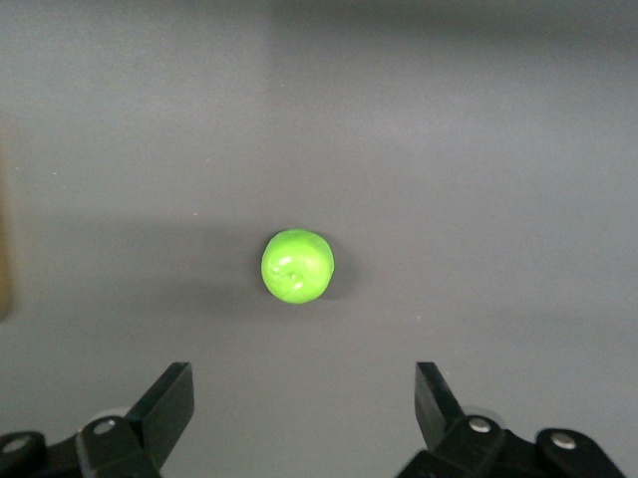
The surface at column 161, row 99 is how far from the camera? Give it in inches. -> 16.3 in from the camera.
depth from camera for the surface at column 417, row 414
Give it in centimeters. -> Roughly 14.4 cm from the viewpoint.
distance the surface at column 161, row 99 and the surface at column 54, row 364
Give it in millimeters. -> They're about 369 mm apart.
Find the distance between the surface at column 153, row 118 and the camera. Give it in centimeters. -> Looks like 42.0 cm.
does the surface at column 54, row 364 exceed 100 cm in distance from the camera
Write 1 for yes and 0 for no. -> 0
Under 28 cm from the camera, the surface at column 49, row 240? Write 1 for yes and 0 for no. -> 0
